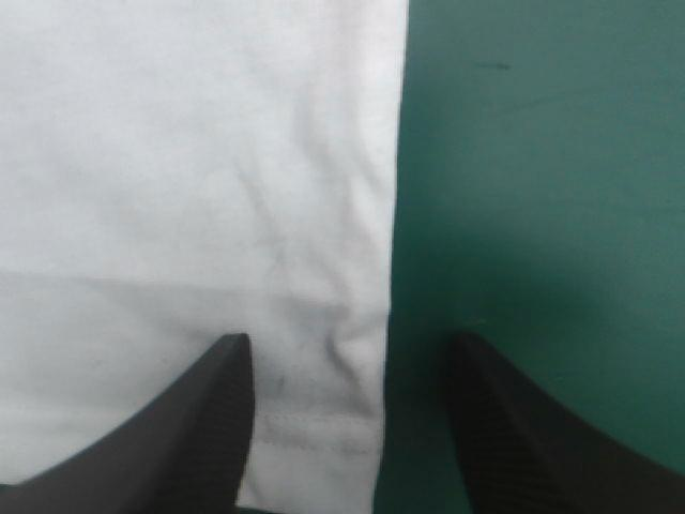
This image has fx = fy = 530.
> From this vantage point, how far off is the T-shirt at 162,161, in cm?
11.1 cm
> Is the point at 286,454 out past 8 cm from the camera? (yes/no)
yes
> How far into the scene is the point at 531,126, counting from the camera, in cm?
10.5 cm
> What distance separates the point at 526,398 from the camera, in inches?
3.5 in
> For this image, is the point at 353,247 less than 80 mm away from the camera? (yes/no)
no
